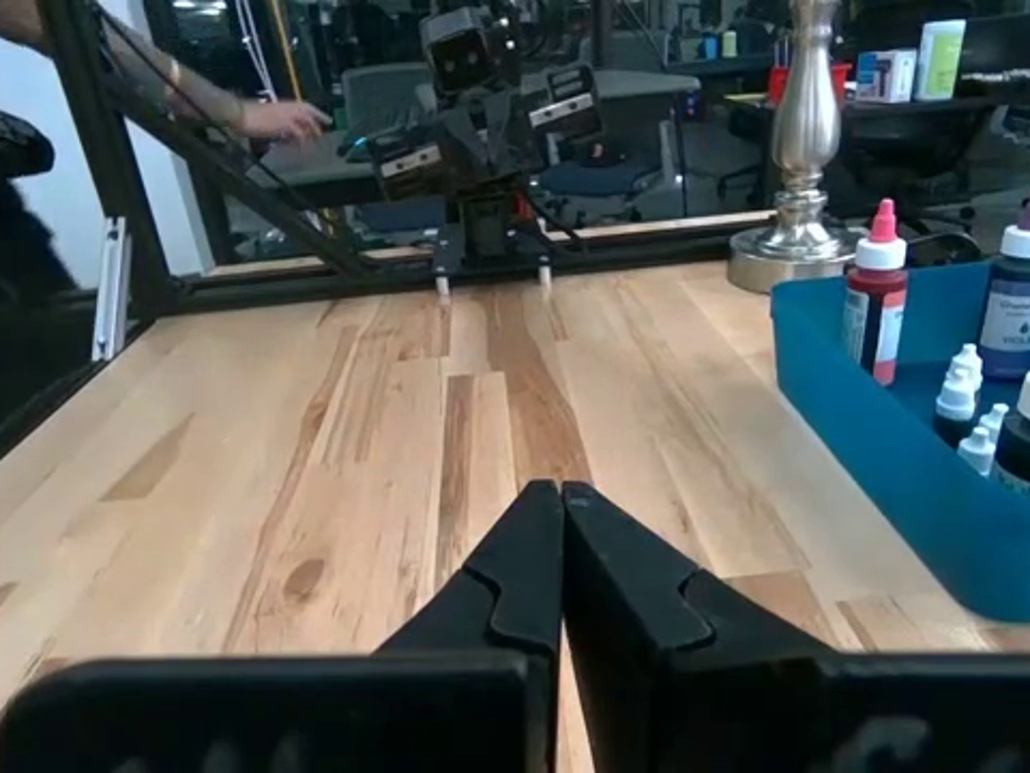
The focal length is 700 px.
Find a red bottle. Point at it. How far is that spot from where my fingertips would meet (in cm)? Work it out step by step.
Where the fingertips would meet: pixel (564, 507), depth ≈ 10.9 cm
Red bottle: pixel (876, 293), depth ≈ 43.0 cm
Ahead = object depth − fingertip depth = 43.0 − 10.9 = 32.1 cm
Right of the fingertips ≈ 22.5 cm
Down from the fingertips ≈ -7.8 cm
Total distance = √(ahead² + right² + down²) = √(32.1² + 22.5² + (-7.8)²) = 40.0 cm
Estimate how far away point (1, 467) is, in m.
0.49
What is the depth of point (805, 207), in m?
0.63
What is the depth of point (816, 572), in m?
0.32
